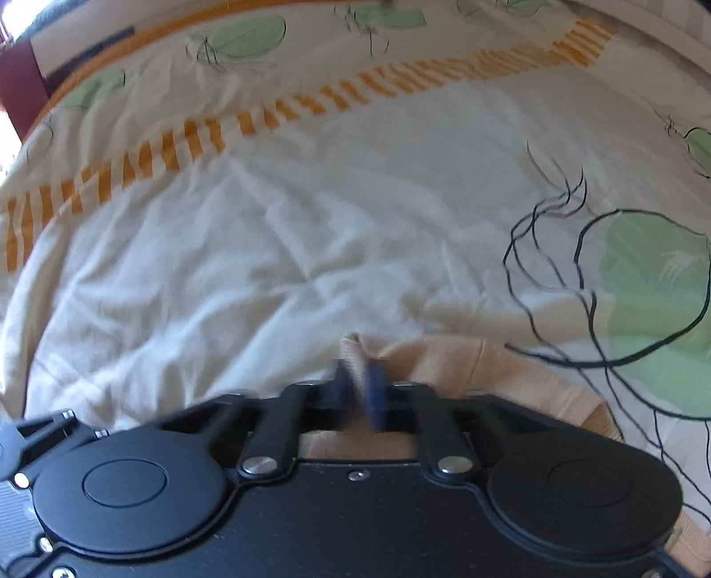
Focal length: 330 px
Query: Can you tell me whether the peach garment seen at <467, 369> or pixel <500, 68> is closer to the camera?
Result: the peach garment seen at <467, 369>
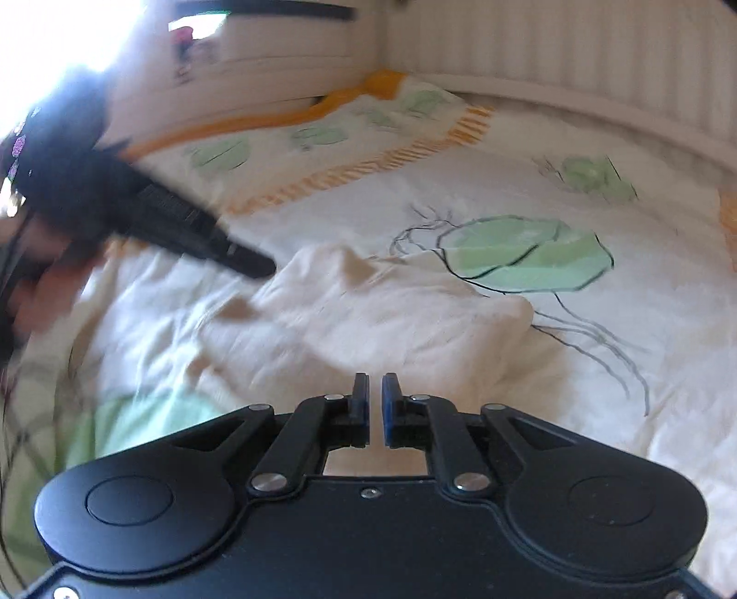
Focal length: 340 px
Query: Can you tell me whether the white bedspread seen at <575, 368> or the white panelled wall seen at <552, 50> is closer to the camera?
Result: the white bedspread
